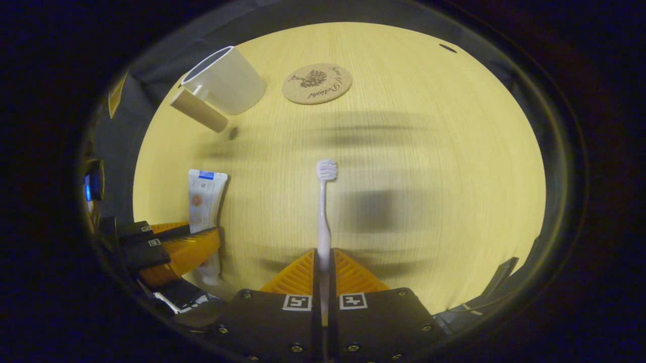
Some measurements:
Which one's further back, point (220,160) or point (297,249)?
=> point (220,160)
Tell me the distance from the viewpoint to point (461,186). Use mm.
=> 121
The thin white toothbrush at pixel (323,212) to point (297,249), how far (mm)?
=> 49
